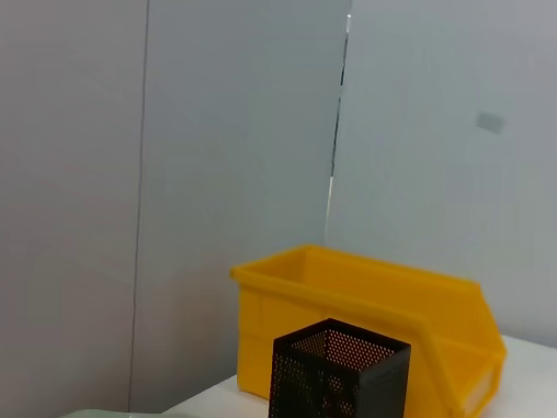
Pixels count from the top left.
Determine the additional camera distance of the trash can at column 382, row 316 over the pen holder at column 338, row 403. Answer: ~8.6 cm
Who's closer to the camera, the spot at pixel column 268, row 335 or the spot at pixel column 550, row 271? Answer: the spot at pixel column 268, row 335
How far is the spot at pixel column 72, row 315 from me, looking through this camera? Answer: ~52.8 cm
